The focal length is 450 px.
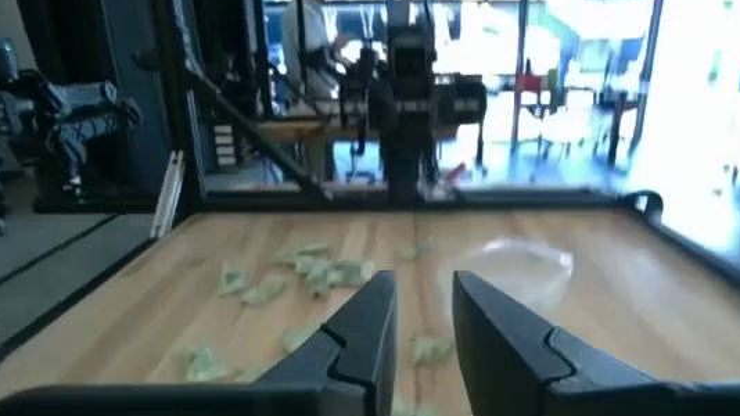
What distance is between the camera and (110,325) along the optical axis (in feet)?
1.478

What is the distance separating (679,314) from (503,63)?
13.666ft

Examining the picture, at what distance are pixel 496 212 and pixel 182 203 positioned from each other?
531 mm

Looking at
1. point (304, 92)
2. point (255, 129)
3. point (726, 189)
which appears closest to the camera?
point (255, 129)

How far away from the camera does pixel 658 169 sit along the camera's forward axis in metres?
4.027

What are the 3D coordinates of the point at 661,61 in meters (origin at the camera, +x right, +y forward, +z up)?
(2.889, 4.339, 1.446)

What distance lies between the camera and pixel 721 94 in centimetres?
380.5

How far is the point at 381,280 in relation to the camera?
9.7 cm

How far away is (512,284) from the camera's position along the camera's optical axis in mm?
493

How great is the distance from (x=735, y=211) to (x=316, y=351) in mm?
4010

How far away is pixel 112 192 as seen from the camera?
851 millimetres

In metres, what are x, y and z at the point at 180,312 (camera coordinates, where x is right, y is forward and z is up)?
(-0.194, 0.469, -0.108)

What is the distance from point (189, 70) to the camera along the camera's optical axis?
72.2 centimetres

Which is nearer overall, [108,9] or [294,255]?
[294,255]

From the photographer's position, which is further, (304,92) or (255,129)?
(304,92)

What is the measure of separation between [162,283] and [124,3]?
2803mm

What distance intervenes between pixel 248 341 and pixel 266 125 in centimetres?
157.4

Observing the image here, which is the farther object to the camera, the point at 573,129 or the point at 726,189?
the point at 573,129

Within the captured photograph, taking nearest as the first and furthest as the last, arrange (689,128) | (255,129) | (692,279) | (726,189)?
(692,279), (255,129), (726,189), (689,128)

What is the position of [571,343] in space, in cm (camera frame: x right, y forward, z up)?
(3.2, 6.9, -2.1)

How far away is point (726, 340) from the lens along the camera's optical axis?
0.388 m

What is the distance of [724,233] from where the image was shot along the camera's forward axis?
2.713 metres

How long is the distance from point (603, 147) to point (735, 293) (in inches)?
176.11
